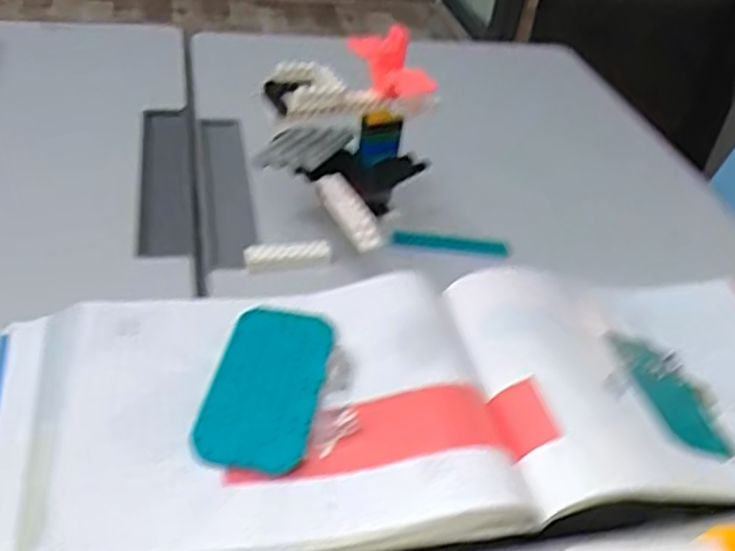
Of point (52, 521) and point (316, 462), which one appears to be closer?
point (52, 521)

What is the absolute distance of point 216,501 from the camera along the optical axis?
39.1 centimetres

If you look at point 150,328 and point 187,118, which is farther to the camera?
point 187,118

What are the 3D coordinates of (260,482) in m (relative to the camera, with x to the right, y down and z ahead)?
(-0.056, 0.109, 0.402)

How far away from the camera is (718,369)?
0.528 metres

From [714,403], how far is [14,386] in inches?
17.29

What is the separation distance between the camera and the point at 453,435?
17.66 inches

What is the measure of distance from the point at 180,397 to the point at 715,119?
905 millimetres

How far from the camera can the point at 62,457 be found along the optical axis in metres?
0.410

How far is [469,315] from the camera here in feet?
1.727

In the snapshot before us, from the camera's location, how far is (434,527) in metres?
0.391

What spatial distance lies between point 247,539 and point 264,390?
9.2 cm

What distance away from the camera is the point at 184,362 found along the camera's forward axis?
458 mm

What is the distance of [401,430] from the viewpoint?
441 mm

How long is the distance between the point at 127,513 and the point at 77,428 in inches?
2.85

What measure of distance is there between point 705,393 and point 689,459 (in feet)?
0.208

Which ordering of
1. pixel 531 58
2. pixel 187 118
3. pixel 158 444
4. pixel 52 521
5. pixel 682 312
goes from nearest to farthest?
pixel 52 521 → pixel 158 444 → pixel 682 312 → pixel 187 118 → pixel 531 58

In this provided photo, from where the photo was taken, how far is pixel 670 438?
1.536 ft

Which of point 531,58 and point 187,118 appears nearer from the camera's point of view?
point 187,118

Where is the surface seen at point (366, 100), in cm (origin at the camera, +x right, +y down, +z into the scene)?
(-0.1, -12.9, 56.7)

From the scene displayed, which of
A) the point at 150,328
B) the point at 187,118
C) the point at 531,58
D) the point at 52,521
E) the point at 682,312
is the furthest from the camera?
the point at 531,58

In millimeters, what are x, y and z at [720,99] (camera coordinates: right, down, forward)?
(481, -240, 1050)
